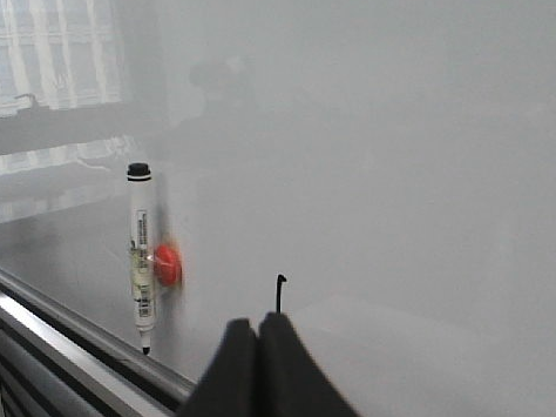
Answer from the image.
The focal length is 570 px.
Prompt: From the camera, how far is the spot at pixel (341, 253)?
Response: The depth is 0.28 m.

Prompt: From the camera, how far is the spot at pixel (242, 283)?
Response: The depth is 0.35 m.

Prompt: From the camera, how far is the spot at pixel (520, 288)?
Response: The depth is 0.22 m.

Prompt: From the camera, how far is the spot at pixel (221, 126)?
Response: The depth is 0.32 m.

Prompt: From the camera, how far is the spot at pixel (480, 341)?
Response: The depth is 0.24 m.

